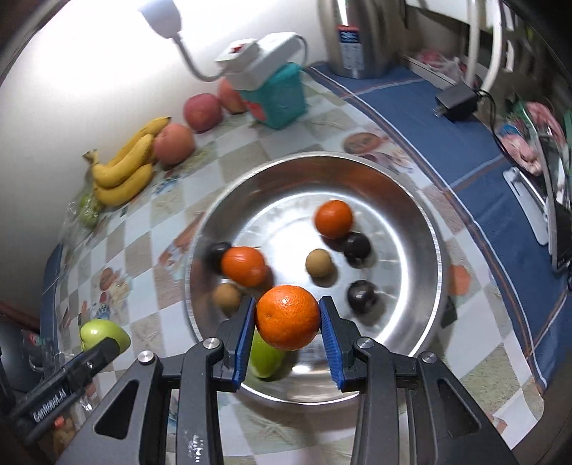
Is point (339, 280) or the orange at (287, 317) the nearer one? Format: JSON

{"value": "orange at (287, 317)"}

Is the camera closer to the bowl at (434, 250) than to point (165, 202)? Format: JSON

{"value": true}

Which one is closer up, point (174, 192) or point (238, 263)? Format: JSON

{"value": "point (238, 263)"}

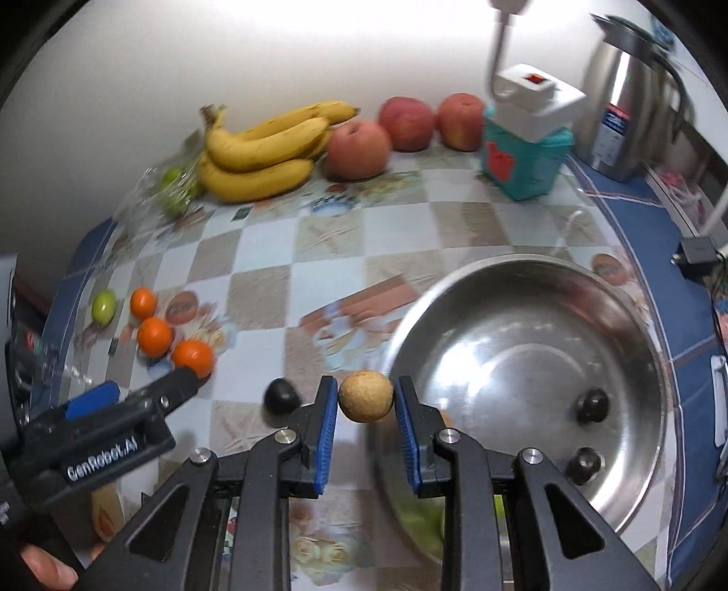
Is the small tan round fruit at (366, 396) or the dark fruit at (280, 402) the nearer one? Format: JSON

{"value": "small tan round fruit"}

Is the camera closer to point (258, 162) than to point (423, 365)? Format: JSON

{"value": false}

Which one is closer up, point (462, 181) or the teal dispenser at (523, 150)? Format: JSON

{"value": "teal dispenser at (523, 150)"}

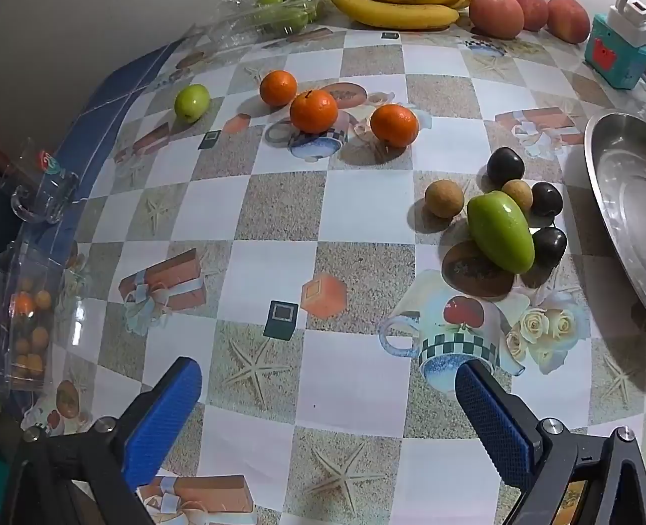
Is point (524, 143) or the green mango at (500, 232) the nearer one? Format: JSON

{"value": "green mango at (500, 232)"}

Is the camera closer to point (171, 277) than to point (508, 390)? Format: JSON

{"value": false}

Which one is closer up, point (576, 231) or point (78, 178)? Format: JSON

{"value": "point (576, 231)"}

